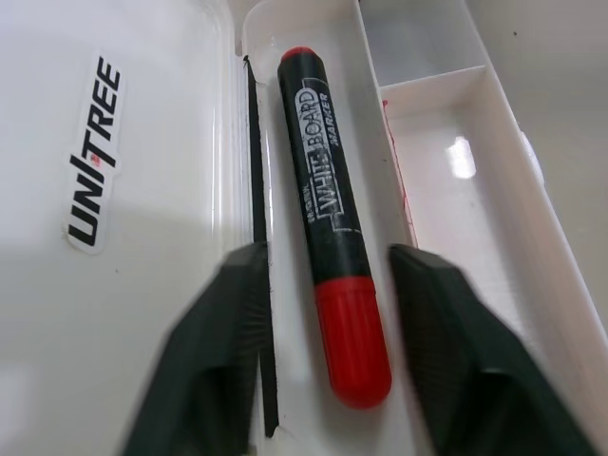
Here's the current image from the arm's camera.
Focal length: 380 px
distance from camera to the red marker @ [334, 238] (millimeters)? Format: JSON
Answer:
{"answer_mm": 98}
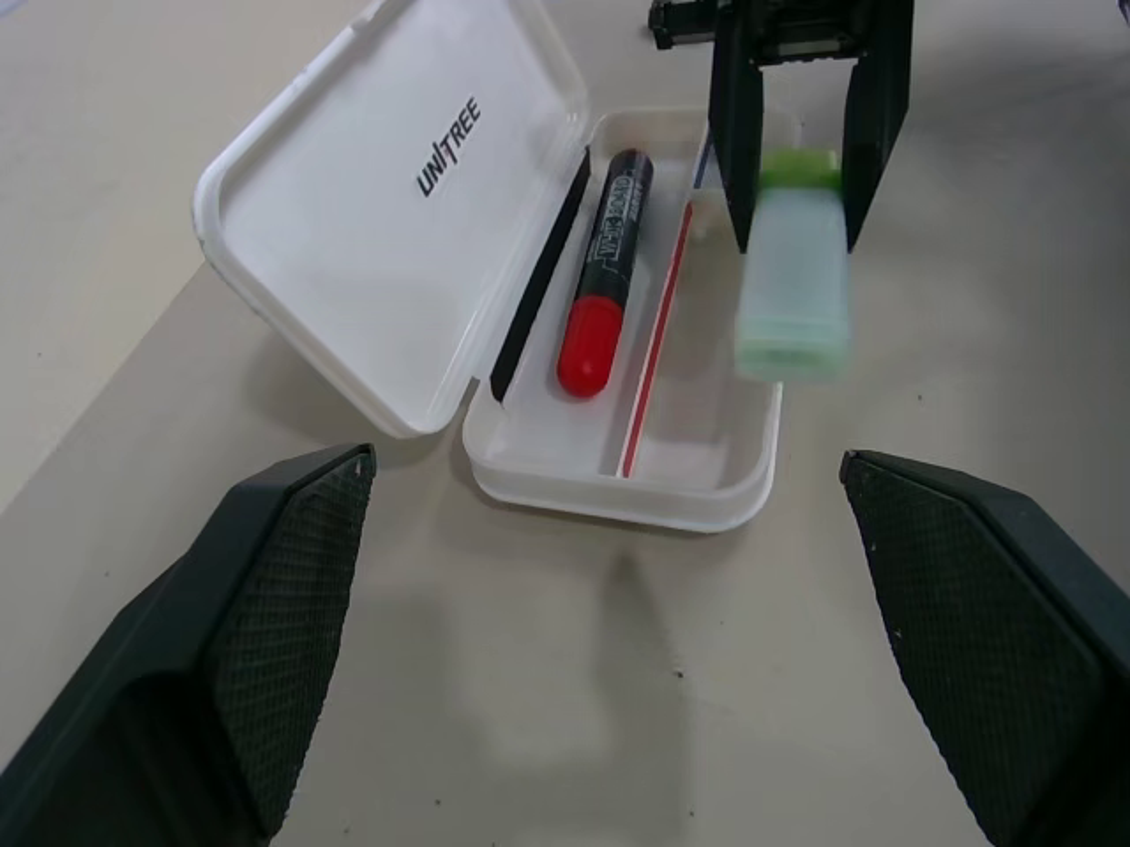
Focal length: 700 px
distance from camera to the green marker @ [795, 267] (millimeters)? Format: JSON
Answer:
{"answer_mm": 165}
